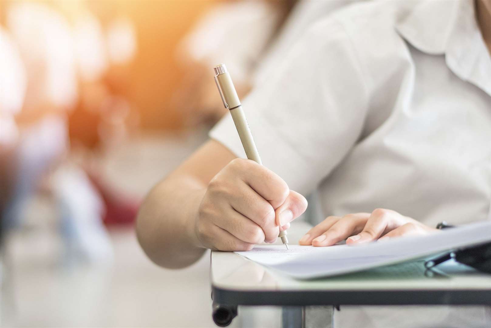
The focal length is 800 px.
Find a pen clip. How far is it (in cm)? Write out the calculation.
Pixel: (221, 92)
Edge pixels: (215, 75), (227, 108)
Size in the image = √((227 − 215)² + (108 − 75)²) = 35 px
Actual size ≈ 2.5 cm
Depth = focal length × actual size ÷ size in the image = 800 × 2.5 ÷ 35 = 57.1 cm
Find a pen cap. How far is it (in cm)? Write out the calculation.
Pixel: (226, 86)
Edge pixels: (218, 65), (234, 106)
Size in the image = √((234 − 218)² + (106 − 65)²) = 44 px
Actual size ≈ 3.2 cm
Depth = focal length × actual size ÷ size in the image = 800 × 3.2 ÷ 44 = 58.2 cm
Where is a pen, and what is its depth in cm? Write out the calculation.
Pixel: (238, 120)
Edge pixels: (218, 65), (287, 248)
Size in the image = √((287 − 218)² + (248 − 65)²) = 196 px
Actual size ≈ 14.0 cm
Depth = focal length × actual size ÷ size in the image = 800 × 14.0 ÷ 196 = 57.1 cm
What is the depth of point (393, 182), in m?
0.711
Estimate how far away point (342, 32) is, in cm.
72.3
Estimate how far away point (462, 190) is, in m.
0.686
